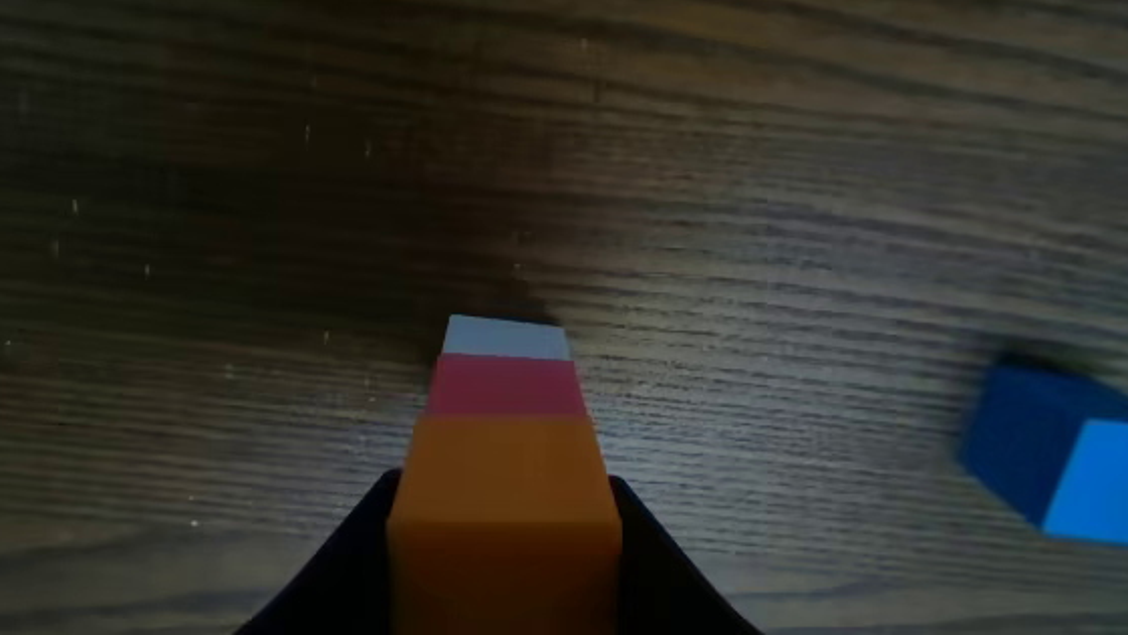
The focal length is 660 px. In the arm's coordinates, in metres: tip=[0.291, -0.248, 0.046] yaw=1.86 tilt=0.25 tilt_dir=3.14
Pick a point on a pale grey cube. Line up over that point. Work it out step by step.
Pale grey cube: pixel (510, 337)
Going straight down, the gripper lands at: (496, 515)
Offset right in the picture ≈ 0.004 m
Offset up in the picture ≈ 0.012 m
Picture right, in the arm's axes = (cos(yaw), sin(yaw)) = (cos(1.86), sin(1.86)) = (-0.285, 0.958)
Picture up, in the arm's axes = (-sin(yaw), cos(yaw)) = (-0.958, -0.285)
Move = offset right × picture right + offset up × picture up = 0.004 × (-0.285, 0.958) + 0.012 × (-0.958, -0.285) = (-0.013, 0.000) m
New position = tip + move = (0.291, -0.248) + (-0.013, 0.000) = (0.278, -0.248) m
Distance to move = √((-0.013)² + 0.000²) = 0.013 m
Already lined up (within 0.02 m)? 0.013 < 0.02, so yes
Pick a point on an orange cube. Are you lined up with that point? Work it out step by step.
Orange cube: pixel (504, 494)
Going straight down, the gripper lands at: (496, 515)
Offset right in the picture ≈ 0.001 m
Offset up in the picture ≈ 0.013 m
Picture right, in the arm's axes = (cos(yaw), sin(yaw)) = (cos(1.86), sin(1.86)) = (-0.285, 0.958)
Picture up, in the arm's axes = (-sin(yaw), cos(yaw)) = (-0.958, -0.285)
Move = offset right × picture right + offset up × picture up = 0.001 × (-0.285, 0.958) + 0.013 × (-0.958, -0.285) = (-0.013, -0.003) m
New position = tip + move = (0.291, -0.248) + (-0.013, -0.003) = (0.278, -0.251) m
Distance to move = √((-0.013)² + (-0.003)²) = 0.013 m
Lined up (within 0.02 m)? 0.013 < 0.02, so yes
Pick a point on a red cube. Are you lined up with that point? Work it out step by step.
Red cube: pixel (508, 388)
Going straight down, the gripper lands at: (496, 515)
Offset right in the picture ≈ 0.002 m
Offset up in the picture ≈ 0.014 m
Picture right, in the arm's axes = (cos(yaw), sin(yaw)) = (cos(1.86), sin(1.86)) = (-0.285, 0.958)
Picture up, in the arm's axes = (-sin(yaw), cos(yaw)) = (-0.958, -0.285)
Move = offset right × picture right + offset up × picture up = 0.002 × (-0.285, 0.958) + 0.014 × (-0.958, -0.285) = (-0.014, -0.002) m
New position = tip + move = (0.291, -0.248) + (-0.014, -0.002) = (0.277, -0.250) m
Distance to move = √((-0.014)² + (-0.002)²) = 0.014 m
Lined up (within 0.02 m)? 0.014 < 0.02, so yes
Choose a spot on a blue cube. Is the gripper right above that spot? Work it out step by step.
Blue cube: pixel (1064, 474)
Going straight down, the gripper lands at: (496, 515)
Offset right in the picture ≈ 0.113 m
Offset up in the picture ≈ -0.012 m, ignoring height (the point only appears above the landing spot because of the viewpoint)
Picture right, in the arm's axes = (cos(yaw), sin(yaw)) = (cos(1.86), sin(1.86)) = (-0.285, 0.958)
Picture up, in the arm's axes = (-sin(yaw), cos(yaw)) = (-0.958, -0.285)
Move = offset right × picture right + offset up × picture up = 0.113 × (-0.285, 0.958) + (-0.012) × (-0.958, -0.285) = (-0.021, 0.112) m
New position = tip + move = (0.291, -0.248) + (-0.021, 0.112) = (0.270, -0.136) m
Distance to move = √((-0.021)² + 0.112²) = 0.114 m
Lined up (within 0.02 m)? 0.114 ≥ 0.02, so no
